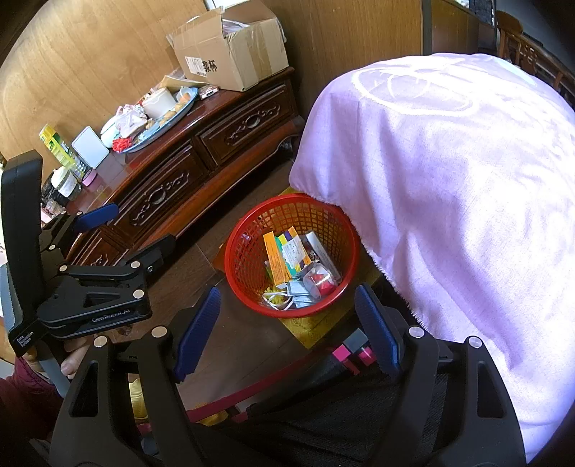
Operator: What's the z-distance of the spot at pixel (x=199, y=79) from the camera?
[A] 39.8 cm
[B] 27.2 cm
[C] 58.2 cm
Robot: C
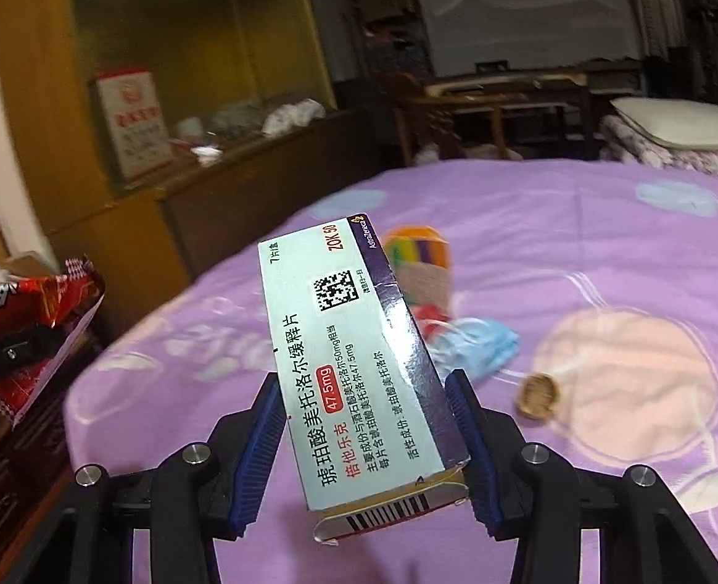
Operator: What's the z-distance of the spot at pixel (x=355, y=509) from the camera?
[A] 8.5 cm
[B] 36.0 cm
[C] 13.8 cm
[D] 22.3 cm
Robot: A
